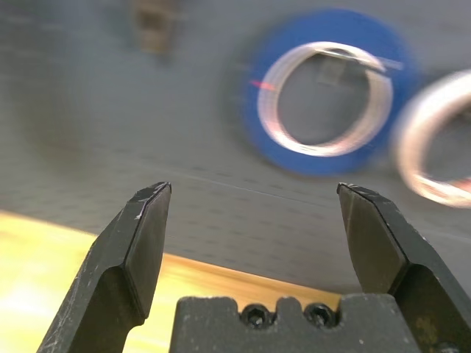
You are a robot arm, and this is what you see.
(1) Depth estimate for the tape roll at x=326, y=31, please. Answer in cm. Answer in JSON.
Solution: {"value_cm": 18.2}
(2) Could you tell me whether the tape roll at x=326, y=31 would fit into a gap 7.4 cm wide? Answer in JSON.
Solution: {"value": false}
